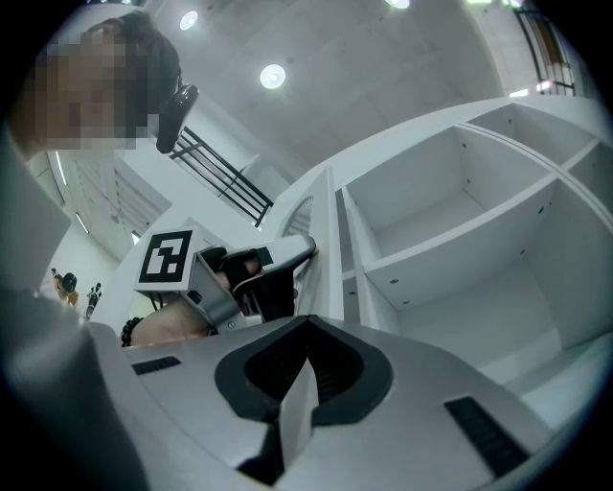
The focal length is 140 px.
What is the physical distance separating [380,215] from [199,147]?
2.68 m

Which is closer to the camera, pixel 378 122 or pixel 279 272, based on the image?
pixel 279 272

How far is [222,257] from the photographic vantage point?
0.12 m

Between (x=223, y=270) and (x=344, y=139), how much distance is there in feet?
15.34

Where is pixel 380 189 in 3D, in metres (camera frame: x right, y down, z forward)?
(0.231, -0.178, 0.417)

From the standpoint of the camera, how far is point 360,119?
9.961 feet

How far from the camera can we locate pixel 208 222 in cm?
130.6

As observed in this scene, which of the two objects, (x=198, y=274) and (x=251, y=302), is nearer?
(x=198, y=274)

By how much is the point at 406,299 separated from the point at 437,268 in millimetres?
122

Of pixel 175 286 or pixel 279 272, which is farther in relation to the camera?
pixel 279 272

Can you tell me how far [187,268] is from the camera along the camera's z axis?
0.10 meters

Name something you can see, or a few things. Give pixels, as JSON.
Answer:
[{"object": "open shelves", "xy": [461, 240]}]

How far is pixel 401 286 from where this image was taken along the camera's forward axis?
236 millimetres

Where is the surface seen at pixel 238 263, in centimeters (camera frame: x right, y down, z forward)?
(-6.9, 1.8, 13.3)

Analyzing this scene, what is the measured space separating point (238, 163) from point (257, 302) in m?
3.28

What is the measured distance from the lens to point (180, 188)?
115.5 centimetres

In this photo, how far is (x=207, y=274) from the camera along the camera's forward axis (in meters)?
0.10

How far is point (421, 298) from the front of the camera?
0.27 meters
